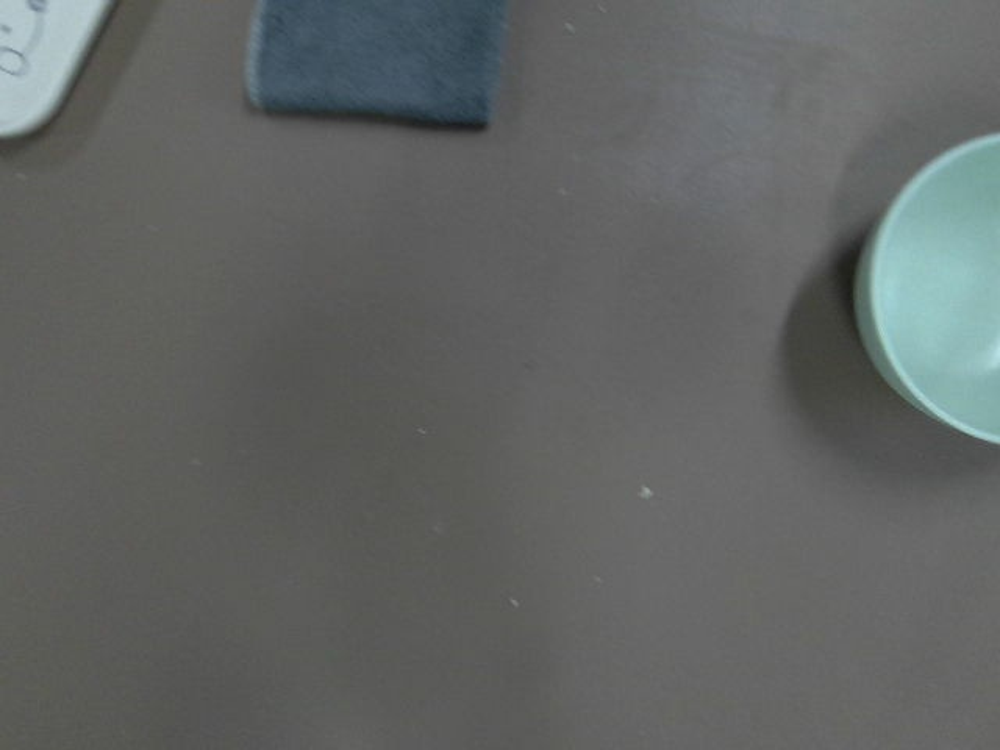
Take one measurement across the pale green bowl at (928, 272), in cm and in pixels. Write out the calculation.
True size ≈ 10.3 cm
Edge pixels: (927, 166), (927, 413)
Size in the image = 413 − 166 = 247 px
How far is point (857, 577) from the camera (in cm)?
35.4
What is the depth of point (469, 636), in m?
0.356
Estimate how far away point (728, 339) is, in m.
0.358
